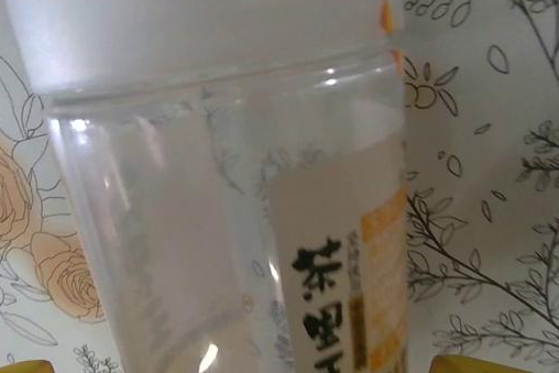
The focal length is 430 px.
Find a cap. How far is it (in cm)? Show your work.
Location: (106, 18)
Endpoints: (12, 22), (379, 22)
Size in pixels = 379 - 12 = 367 px
Physical size ≈ 8.6 cm
Distance = focal length · physical size / size in pixels = 430 · 8.6 / 367 = 10.1 cm
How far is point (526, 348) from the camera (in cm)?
11.4
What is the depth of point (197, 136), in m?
0.11
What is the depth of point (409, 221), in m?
0.11
